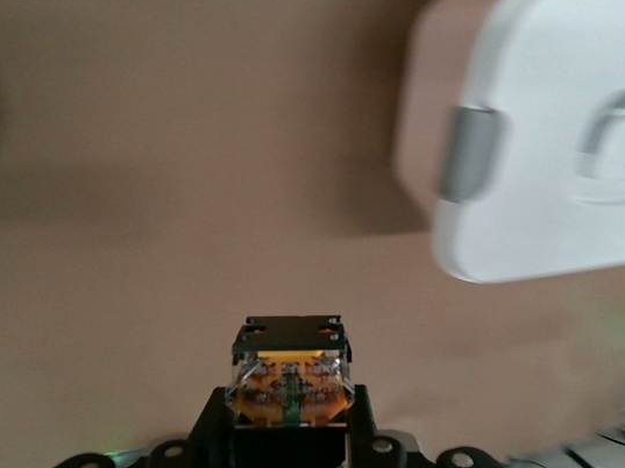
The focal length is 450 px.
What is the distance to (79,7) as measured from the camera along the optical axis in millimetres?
326

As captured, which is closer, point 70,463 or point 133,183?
point 70,463

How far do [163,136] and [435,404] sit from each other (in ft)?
1.92

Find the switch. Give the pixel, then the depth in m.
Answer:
(289, 377), 0.137 m

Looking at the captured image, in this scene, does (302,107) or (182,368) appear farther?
(182,368)

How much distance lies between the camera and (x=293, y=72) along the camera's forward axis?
1.285ft

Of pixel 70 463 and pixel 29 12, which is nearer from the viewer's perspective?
pixel 70 463

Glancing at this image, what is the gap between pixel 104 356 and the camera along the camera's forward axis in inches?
19.23

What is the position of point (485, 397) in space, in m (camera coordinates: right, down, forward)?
(0.292, 0.276, 0.749)

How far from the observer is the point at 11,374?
1.535 feet

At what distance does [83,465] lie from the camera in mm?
108

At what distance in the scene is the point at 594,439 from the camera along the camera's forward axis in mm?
966

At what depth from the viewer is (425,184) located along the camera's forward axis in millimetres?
368

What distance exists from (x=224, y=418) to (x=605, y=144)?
32.5 centimetres

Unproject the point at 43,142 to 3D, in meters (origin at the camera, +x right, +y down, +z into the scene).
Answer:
(-0.217, -0.074, 0.365)

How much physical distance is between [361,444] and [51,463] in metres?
0.59

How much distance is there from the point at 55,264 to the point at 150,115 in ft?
0.56

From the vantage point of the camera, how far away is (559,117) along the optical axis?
0.30 m
